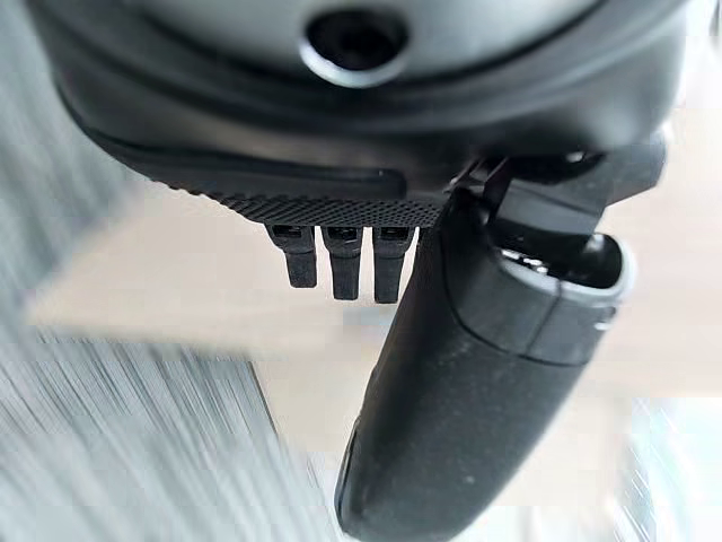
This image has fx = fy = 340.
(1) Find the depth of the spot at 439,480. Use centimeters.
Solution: The depth is 7.7 centimeters.
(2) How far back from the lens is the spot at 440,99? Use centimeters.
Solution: Close to 4.5 centimeters.
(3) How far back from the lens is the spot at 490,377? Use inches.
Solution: Roughly 2.5 inches.
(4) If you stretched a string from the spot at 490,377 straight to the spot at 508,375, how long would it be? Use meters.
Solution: I'd say 0.003 meters.
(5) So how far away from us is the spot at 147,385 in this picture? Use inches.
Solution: It's 26.4 inches away.
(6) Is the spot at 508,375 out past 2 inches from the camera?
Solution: yep
